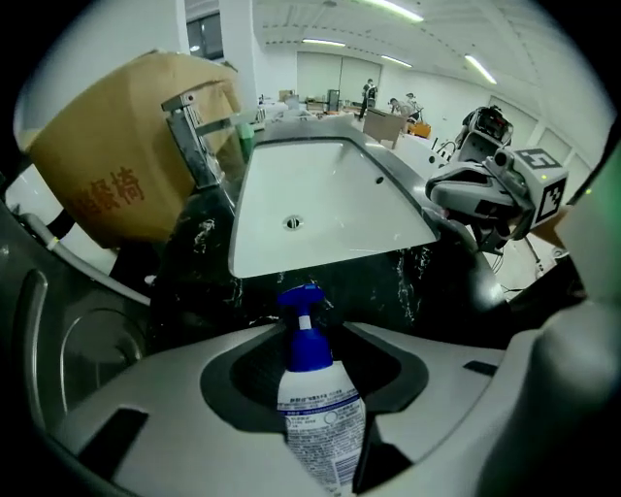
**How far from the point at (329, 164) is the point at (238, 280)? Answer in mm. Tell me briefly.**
The Euclidean distance from the point at (238, 280) to the point at (329, 164) measures 376 mm.

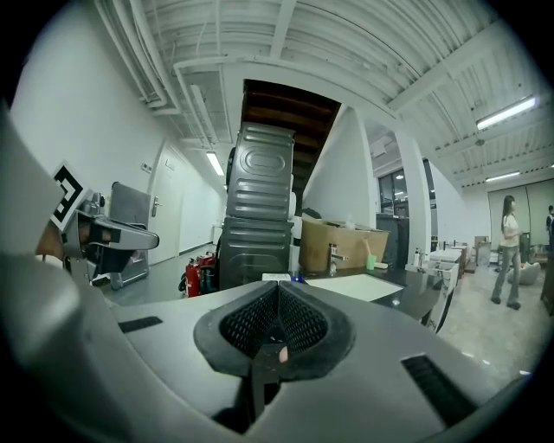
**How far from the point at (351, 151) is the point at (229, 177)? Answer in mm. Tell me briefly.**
The Euclidean distance from the point at (229, 177) to the point at (351, 151) measures 1440 mm.

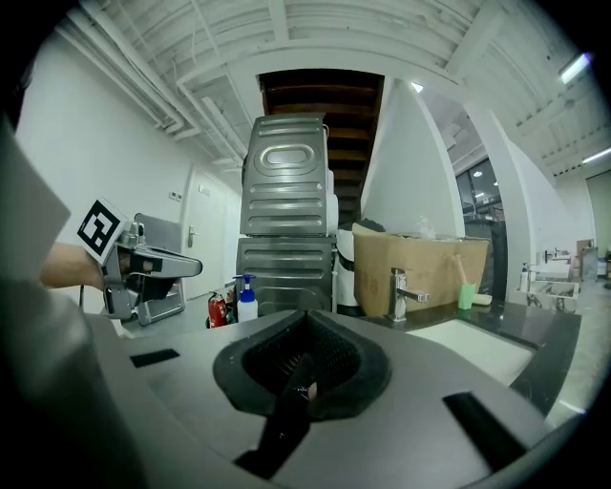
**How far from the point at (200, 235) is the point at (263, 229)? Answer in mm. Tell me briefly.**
The Euclidean distance from the point at (263, 229) to the point at (200, 235) measures 2156 mm.

